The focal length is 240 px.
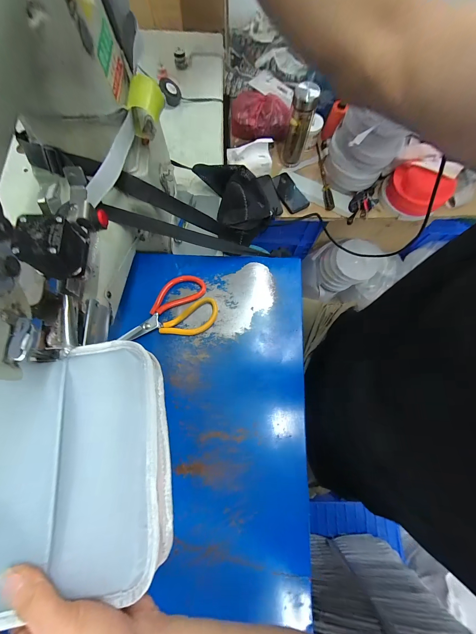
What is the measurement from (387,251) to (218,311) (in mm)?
1003

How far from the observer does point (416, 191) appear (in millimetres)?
848

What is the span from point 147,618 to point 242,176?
2.113ft

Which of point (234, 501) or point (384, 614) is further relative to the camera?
point (384, 614)

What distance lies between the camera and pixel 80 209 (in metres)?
0.242

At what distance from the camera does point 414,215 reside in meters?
0.861

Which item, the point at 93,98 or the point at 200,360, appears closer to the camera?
the point at 93,98

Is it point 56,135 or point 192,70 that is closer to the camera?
point 56,135

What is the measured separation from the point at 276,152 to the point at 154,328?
0.935 meters

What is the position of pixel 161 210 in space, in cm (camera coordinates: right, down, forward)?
(-12.0, -16.0, 38.6)

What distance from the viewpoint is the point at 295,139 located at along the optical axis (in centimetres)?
88.5

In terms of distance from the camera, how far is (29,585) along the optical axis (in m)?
0.161

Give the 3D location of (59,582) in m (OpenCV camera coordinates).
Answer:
(-0.142, 0.211, 0.167)

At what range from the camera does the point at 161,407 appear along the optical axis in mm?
257

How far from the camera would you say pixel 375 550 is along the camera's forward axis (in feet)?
2.020

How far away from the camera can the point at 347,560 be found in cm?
58.6

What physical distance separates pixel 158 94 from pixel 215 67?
563 mm

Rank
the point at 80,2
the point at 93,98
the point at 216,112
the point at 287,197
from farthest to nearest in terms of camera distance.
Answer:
the point at 287,197 → the point at 216,112 → the point at 93,98 → the point at 80,2

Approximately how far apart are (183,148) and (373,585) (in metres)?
1.094

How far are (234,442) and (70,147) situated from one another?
470mm

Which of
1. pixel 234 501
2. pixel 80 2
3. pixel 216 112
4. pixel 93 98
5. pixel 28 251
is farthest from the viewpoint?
pixel 216 112

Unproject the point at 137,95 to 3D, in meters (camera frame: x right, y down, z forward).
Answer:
(-0.130, -0.280, 0.334)

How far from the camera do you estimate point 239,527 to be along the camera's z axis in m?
0.332
